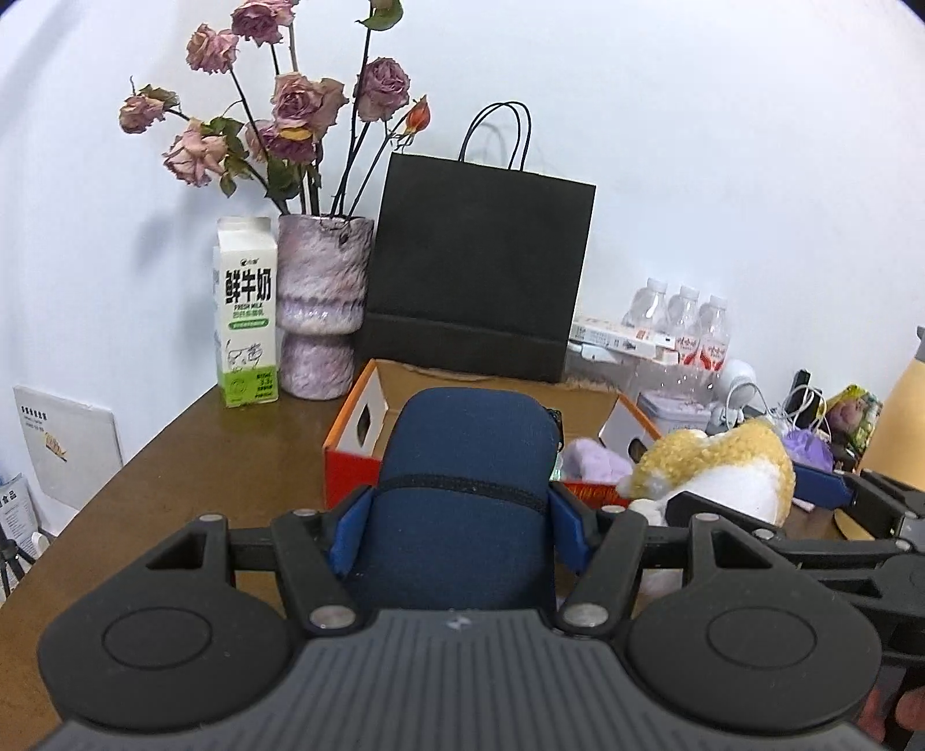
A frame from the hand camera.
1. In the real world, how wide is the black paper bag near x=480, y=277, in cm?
25.1 cm or so.
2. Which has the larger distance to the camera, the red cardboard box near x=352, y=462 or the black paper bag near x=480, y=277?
The more distant is the black paper bag.
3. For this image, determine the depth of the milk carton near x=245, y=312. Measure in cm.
Its depth is about 46.7 cm.
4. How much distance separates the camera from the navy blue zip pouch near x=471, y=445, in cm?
14.8 cm or so.
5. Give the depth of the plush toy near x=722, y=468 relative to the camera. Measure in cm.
17.5 cm or so.
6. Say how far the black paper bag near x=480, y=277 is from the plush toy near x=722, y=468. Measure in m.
Looks like 0.385 m.
